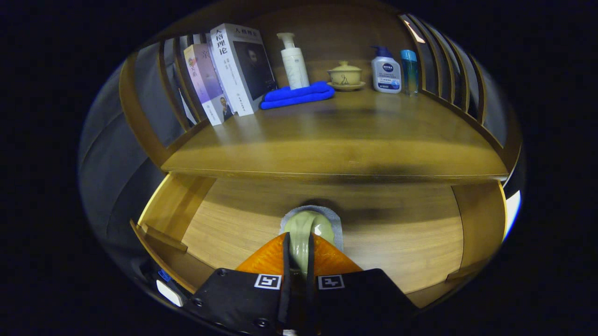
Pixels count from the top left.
Q: Of the spot at pixel 215,102 and the spot at pixel 340,113, which sits deeper in the scene?
A: The spot at pixel 215,102.
Q: Give me the range from the camera to the spot at pixel 295,143. (in cm) Roughly is fine.
A: Around 15cm.
Q: the spot at pixel 296,138 vs the spot at pixel 288,68, which is further away
A: The spot at pixel 288,68.
Q: What depth does the camera see the spot at pixel 253,259 at (cm)? Roughly is fine.
A: Around 9cm.
